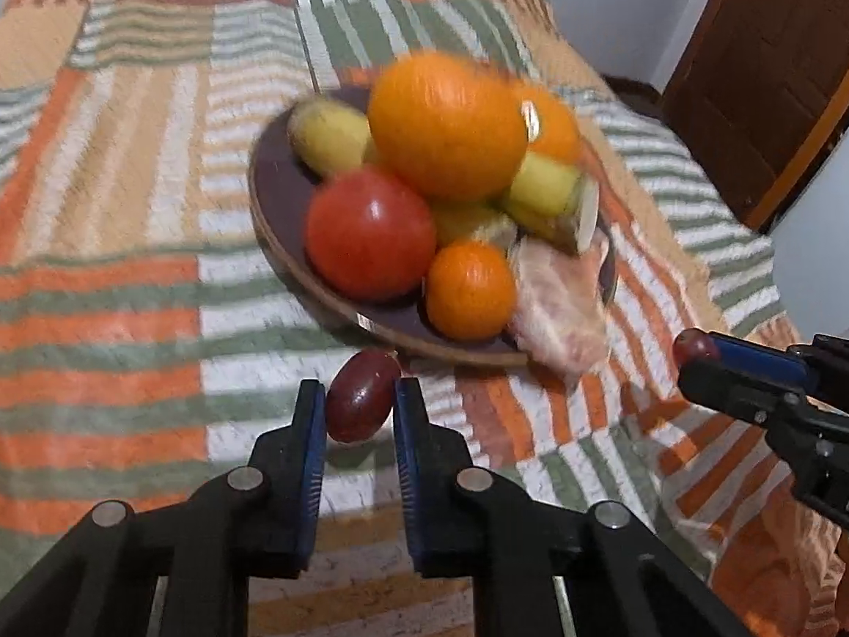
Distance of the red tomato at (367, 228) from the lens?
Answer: I'd estimate 15.1 cm.
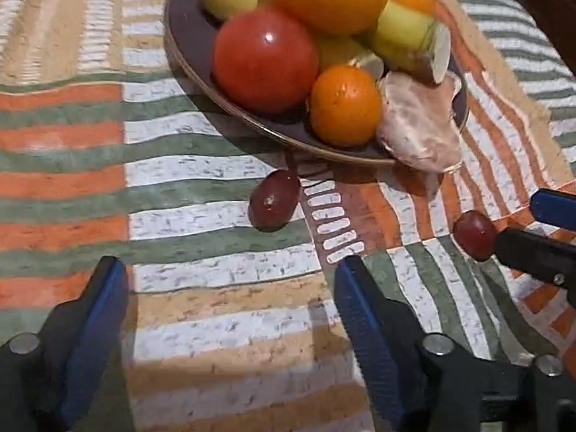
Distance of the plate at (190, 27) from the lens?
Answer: I'd estimate 21.6 cm.
